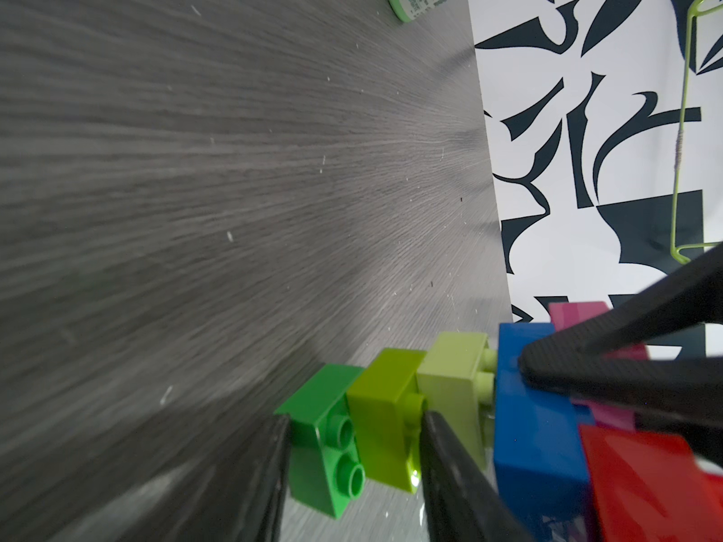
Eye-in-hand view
Is the robot's tool lined up with the pale lime brick at pixel (x=455, y=375), allowing 2 cm of error? Reply YES or NO.
Answer:
NO
from the fingertips, is the darker lime brick at pixel (x=385, y=422) under 4 cm away
Reply YES or NO.
Answer:
YES
What depth does the camera see the green brick at pixel (x=324, y=450) at? No need to be exact.
Answer:
8 cm
Distance of the pale lime brick at pixel (x=455, y=375) from the lens? No need to be exact.
Answer:
9 cm
